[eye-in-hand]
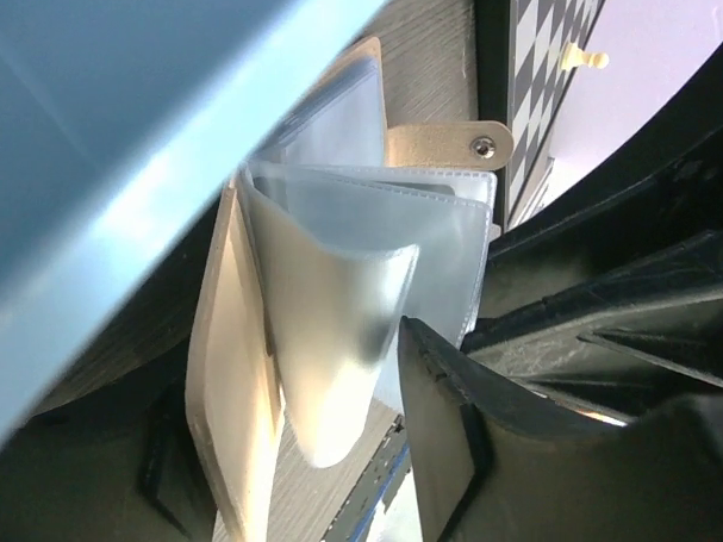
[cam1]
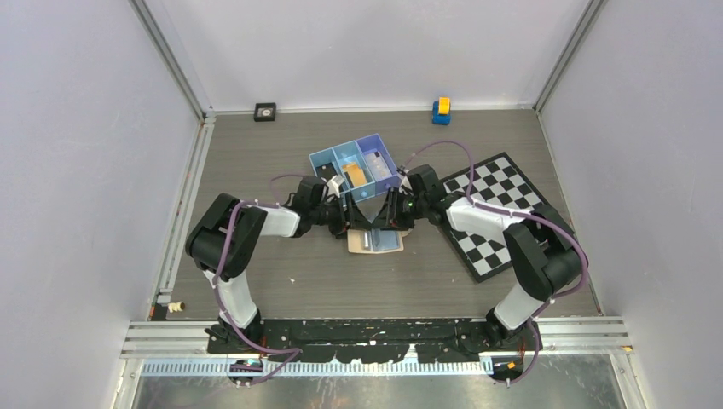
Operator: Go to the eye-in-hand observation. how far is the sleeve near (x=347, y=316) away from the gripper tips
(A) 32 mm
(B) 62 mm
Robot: (A) 32 mm
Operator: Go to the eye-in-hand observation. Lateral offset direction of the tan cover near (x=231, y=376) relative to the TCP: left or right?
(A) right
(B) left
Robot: (B) left
